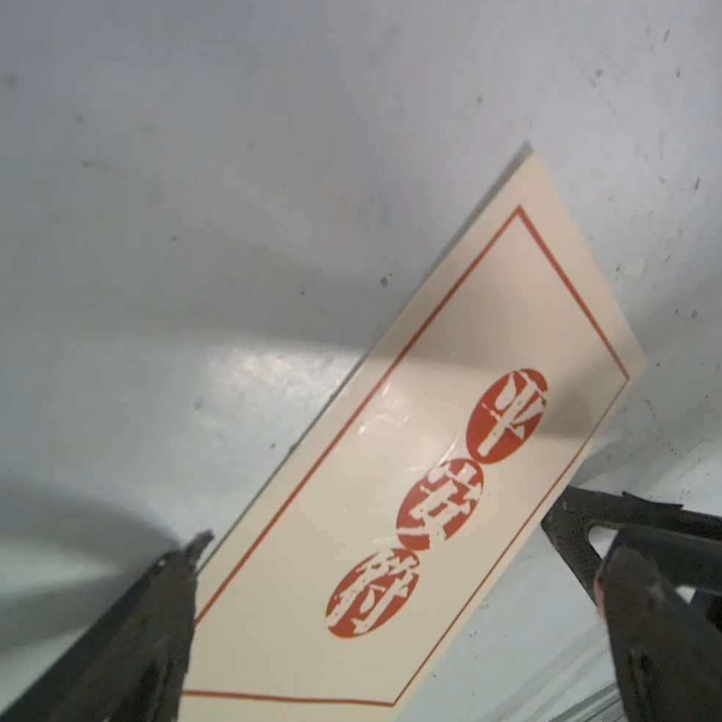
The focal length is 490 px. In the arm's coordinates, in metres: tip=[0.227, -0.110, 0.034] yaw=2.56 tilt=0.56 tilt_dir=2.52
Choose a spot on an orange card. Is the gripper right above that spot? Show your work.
Orange card: at (351, 572)
Where the gripper would land: (330, 494)
Offset right in the image ≈ 0.004 m
Offset up in the image ≈ -0.030 m
Image right, in the arm's axes = (cos(yaw), sin(yaw)) = (cos(2.56), sin(2.56)) = (-0.836, 0.549)
Image up, in the arm's axes = (-sin(yaw), cos(yaw)) = (-0.549, -0.836)
Move = offset right × image right + offset up × image up = 0.004 × (-0.836, 0.549) + (-0.030) × (-0.549, -0.836) = (0.013, 0.027) m
Goal = tip + move = (0.227, -0.110) + (0.013, 0.027) = (0.240, -0.083) m
Distance to move = √(0.013² + 0.027²) = 0.030 m
Lined up (within 0.02 m)? 0.030 ≥ 0.02, so no
